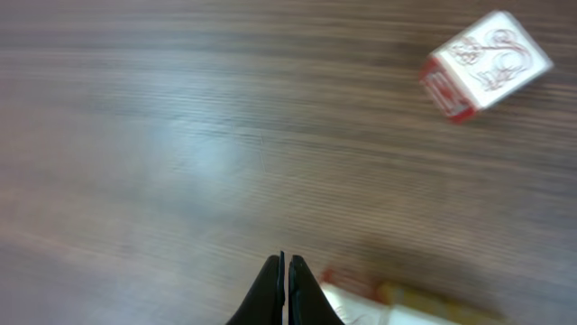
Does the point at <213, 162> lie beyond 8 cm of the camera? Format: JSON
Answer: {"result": true}
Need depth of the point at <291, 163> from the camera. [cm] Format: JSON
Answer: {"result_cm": 16}
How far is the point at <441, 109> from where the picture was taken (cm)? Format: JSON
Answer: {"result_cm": 15}
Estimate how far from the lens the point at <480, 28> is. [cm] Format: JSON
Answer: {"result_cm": 12}
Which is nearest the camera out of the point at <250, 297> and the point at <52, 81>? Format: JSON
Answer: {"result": "point at <250, 297>"}
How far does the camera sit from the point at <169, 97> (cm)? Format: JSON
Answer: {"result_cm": 18}
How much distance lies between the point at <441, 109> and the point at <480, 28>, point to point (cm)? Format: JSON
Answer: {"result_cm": 4}
